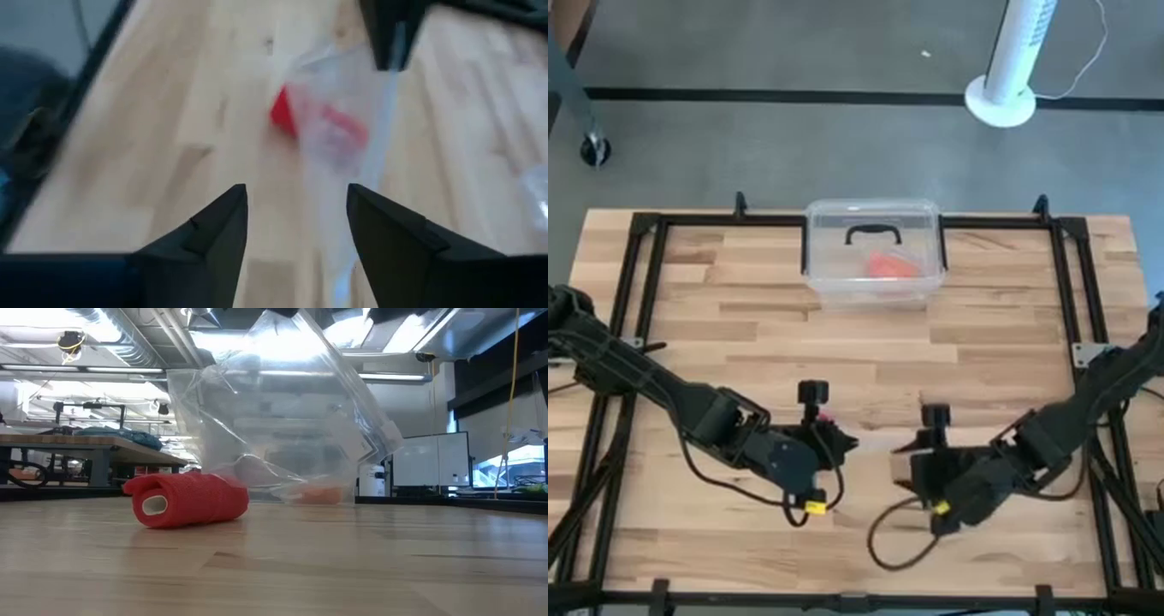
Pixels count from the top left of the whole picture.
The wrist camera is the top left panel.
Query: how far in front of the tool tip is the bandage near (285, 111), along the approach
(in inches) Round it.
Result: 8
